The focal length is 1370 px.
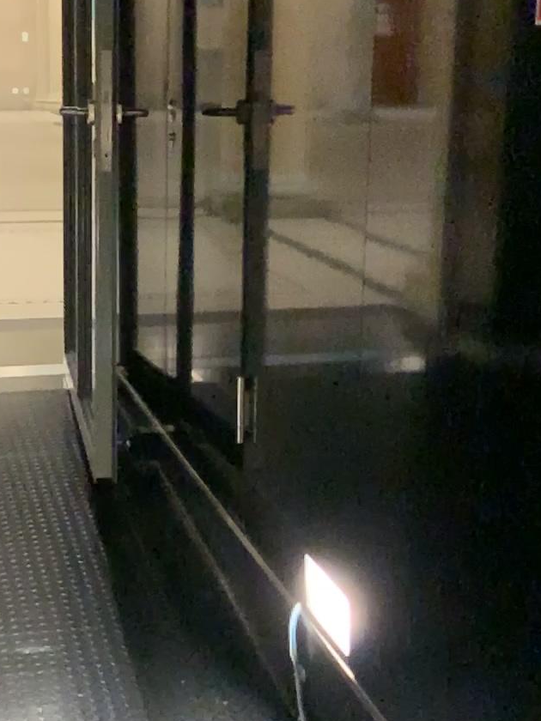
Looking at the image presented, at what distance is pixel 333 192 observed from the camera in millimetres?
2484

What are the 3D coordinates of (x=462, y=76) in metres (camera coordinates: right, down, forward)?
(0.28, -0.41, 2.02)

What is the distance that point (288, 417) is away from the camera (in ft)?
9.53

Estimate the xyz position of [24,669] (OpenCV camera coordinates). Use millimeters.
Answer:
(-543, 682, 2998)

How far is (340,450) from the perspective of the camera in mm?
2575

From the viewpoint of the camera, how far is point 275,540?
3.01 metres

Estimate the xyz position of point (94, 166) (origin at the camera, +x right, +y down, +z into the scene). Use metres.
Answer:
(-0.55, -0.61, 4.27)

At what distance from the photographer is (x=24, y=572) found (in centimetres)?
351

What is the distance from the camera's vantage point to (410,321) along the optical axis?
2245 millimetres

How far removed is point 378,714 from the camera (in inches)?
98.5

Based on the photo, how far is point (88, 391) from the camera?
436 centimetres

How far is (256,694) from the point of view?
2950 millimetres
